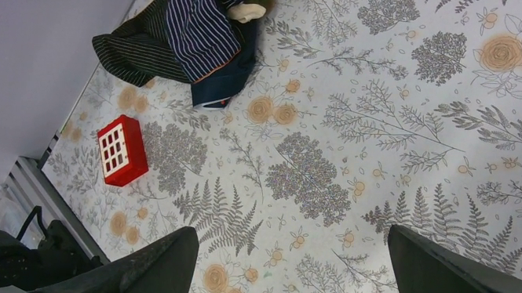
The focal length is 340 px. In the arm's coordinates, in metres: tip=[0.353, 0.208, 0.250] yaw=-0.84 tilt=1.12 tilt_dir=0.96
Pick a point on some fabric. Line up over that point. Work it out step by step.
Fabric: at (202, 37)
Where the gripper would land: (390, 248)
Error right in the image ≈ -0.208 m
Error up in the image ≈ 0.271 m
Image right, in the arm's axes = (cos(yaw), sin(yaw)) = (cos(-0.84), sin(-0.84)) = (0.667, -0.745)
Image up, in the arm's axes = (-sin(yaw), cos(yaw)) = (0.745, 0.667)
Move = error right × image right + error up × image up = -0.208 × (0.667, -0.745) + 0.271 × (0.745, 0.667) = (0.063, 0.336) m
Target = tip + move = (0.353, 0.208) + (0.063, 0.336) = (0.416, 0.544) m
Distance to move = √(0.063² + 0.336²) = 0.342 m
Lined up already (within 0.02 m)? 0.342 ≥ 0.02, so no
